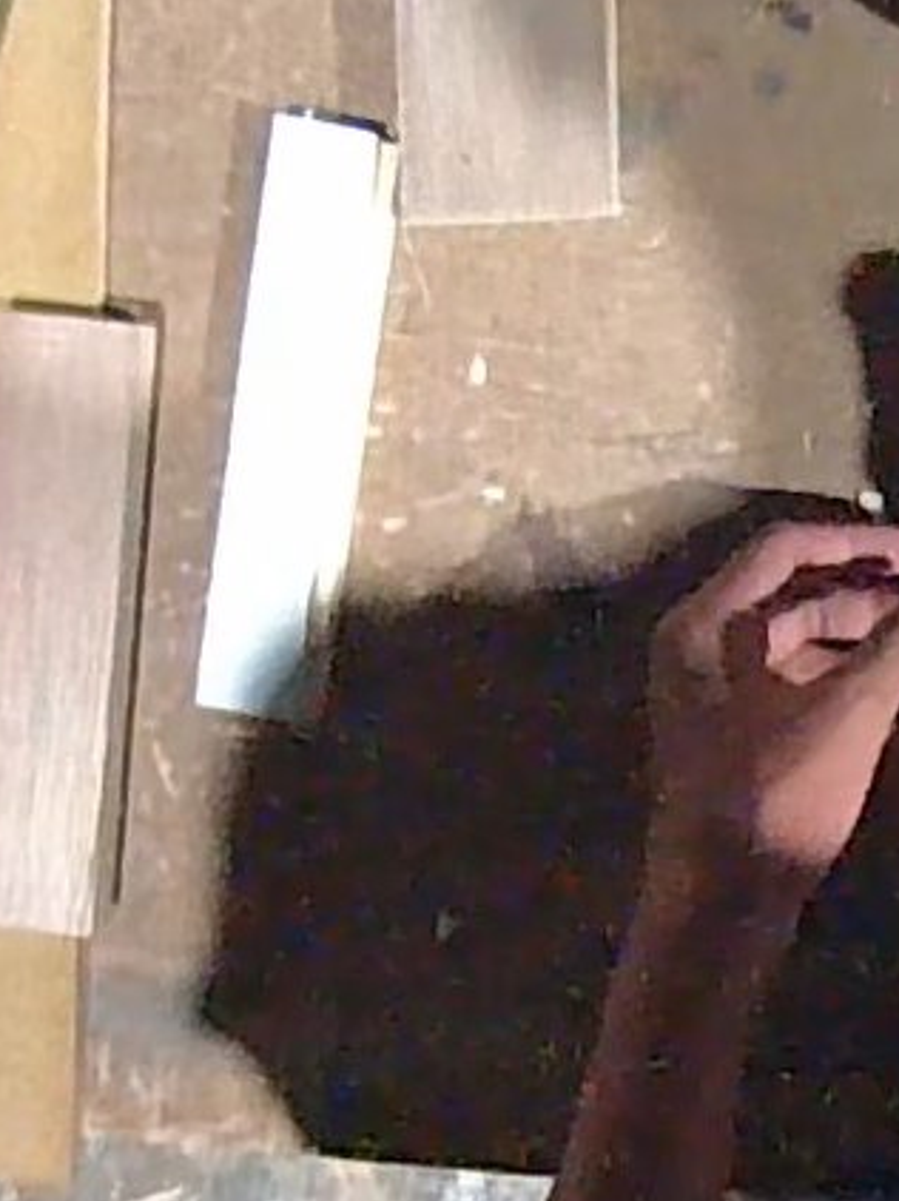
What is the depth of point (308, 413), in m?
0.541
